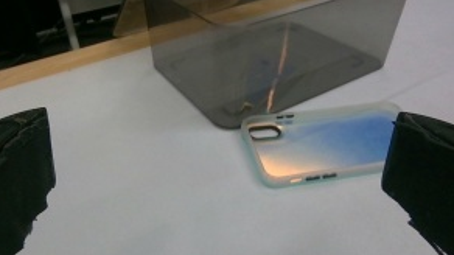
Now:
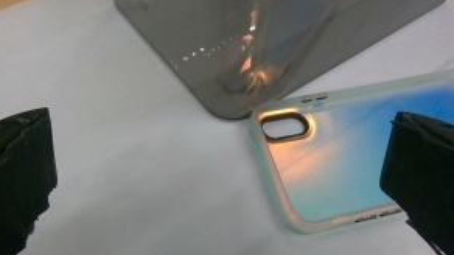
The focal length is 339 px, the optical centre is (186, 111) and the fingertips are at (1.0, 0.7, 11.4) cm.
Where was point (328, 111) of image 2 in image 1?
[295, 125]
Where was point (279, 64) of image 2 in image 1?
[263, 99]
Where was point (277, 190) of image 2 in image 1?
[257, 165]
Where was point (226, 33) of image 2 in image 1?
[228, 81]
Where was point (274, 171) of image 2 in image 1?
[256, 155]
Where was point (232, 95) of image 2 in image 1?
[231, 116]
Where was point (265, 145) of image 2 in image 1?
[250, 141]
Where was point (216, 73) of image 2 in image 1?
[221, 104]
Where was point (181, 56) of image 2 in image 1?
[197, 94]
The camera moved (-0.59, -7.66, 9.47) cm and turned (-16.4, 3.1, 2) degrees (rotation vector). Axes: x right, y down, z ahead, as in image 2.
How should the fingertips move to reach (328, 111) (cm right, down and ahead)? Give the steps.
In image 1: (295, 125)
Lens distortion: small
With the camera's turn undone = (295, 125) rotated by (16.4, -3.1, -2) degrees = (277, 23)
Parallax in y = 23 − 111 = -88 px
Pixels from centre = 23 − 111 = -88 px
Depth = (focal length × move down − pixels from centre × move ahead) / parallax = (339 × (-7.66) − (-88) × 9.47) / (-88) = (-2596.74 − (-833.36)) / (-88) = -1763.38 / (-88) = 20.0 cm
Right of the camera = (x − centre x) × depth / focal length = (328 − 186) × 20.0 / 339 = 8.4 cm
Down from the camera = (y − centre y) × depth / focal length = (111 − 111) × 20.0 / 339 = 0.0 cm
Offset = (right, down, depth) − fingertips = (8.4, 0.0, 20.0) − (1.0, 0.7, 11.4) = (7.4, -0.7, 8.6) cm
Would the fingertips close on that exact spot? no
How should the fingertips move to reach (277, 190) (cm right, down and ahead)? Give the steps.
In image 1: (257, 165)
Lens distortion: small
With the camera's turn undone = (257, 165) rotated by (16.4, -3.1, -2) degrees = (238, 65)
Parallax in y = 65 − 190 = -125 px
Pixels from centre = 65 − 111 = -46 px
Depth = (focal length × move down − pixels from centre × move ahead) / parallax = (339 × (-7.66) − (-46) × 9.47) / (-125) = (-2596.74 − (-435.62)) / (-125) = -2161.12 / (-125) = 17.3 cm
Right of the camera = (x − centre x) × depth / focal length = (277 − 186) × 17.3 / 339 = 4.6 cm
Down from the camera = (y − centre y) × depth / focal length = (190 − 111) × 17.3 / 339 = 4.0 cm
Offset = (right, down, depth) − fingertips = (4.6, 4.0, 17.3) − (1.0, 0.7, 11.4) = (3.6, 3.3, 5.9) cm
Would the fingertips close on that exact spot? no
